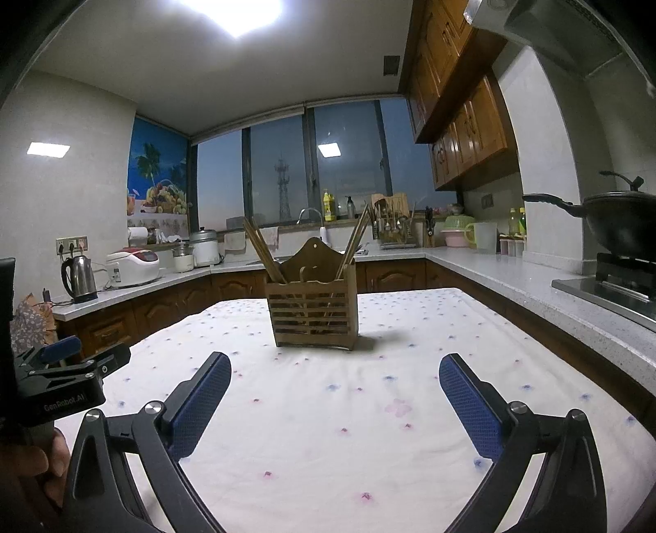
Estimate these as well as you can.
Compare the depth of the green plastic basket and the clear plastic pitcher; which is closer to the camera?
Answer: the clear plastic pitcher
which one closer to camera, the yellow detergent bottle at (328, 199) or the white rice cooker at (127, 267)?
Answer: the white rice cooker
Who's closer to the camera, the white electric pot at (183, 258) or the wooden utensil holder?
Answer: the wooden utensil holder
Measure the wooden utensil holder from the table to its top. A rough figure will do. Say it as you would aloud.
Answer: eleven centimetres
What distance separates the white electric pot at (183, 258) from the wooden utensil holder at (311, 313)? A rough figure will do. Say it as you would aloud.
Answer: one hundred sixty-five centimetres
